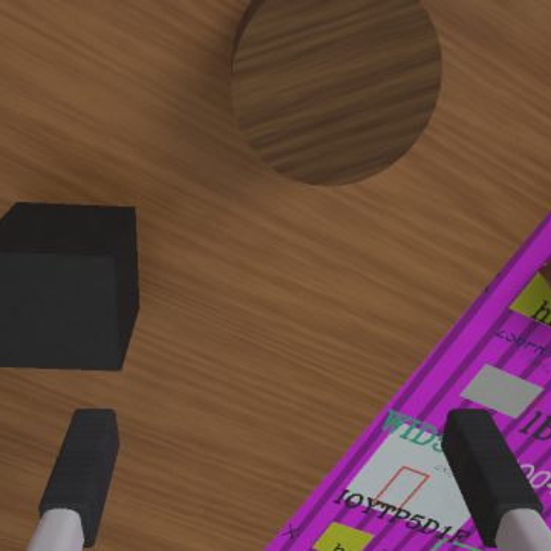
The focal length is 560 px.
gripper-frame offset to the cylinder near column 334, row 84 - right 0.016 meters, up 0.066 meters, forward 0.058 meters
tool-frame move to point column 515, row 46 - right 0.089 meters, up 0.069 meters, forward 0.119 meters
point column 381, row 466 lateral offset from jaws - right 0.066 meters
